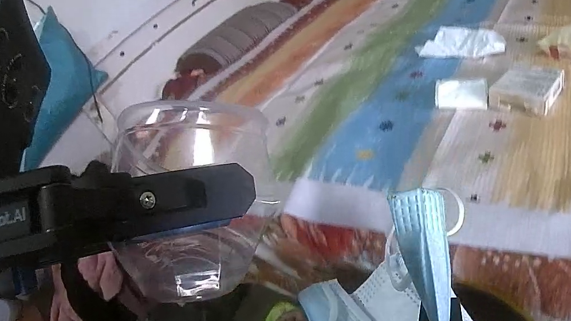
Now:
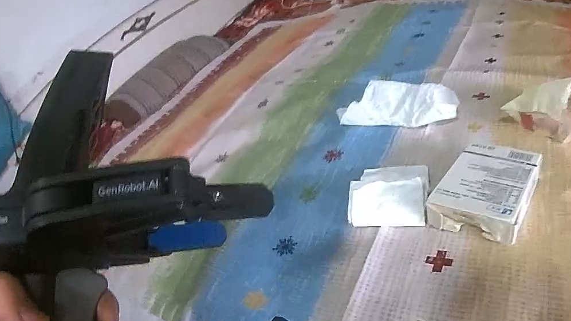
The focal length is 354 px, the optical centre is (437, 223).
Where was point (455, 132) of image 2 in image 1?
[504, 61]
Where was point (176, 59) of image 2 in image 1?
[249, 19]
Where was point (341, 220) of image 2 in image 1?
[428, 106]
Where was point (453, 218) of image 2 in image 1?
[506, 101]
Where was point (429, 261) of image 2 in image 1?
[491, 125]
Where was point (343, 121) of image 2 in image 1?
[421, 54]
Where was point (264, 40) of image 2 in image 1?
[332, 5]
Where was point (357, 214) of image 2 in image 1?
[441, 100]
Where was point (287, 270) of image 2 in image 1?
[389, 137]
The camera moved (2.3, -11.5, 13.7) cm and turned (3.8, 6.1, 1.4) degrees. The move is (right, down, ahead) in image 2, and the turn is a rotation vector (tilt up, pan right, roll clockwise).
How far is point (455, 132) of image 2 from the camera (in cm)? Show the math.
Same point in image 1: (504, 61)
Lens distortion: too large to triangulate
Depth ≈ 36.9 cm
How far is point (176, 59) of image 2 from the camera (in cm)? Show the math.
Same point in image 1: (249, 19)
Lens distortion: too large to triangulate
Depth ≈ 69.0 cm
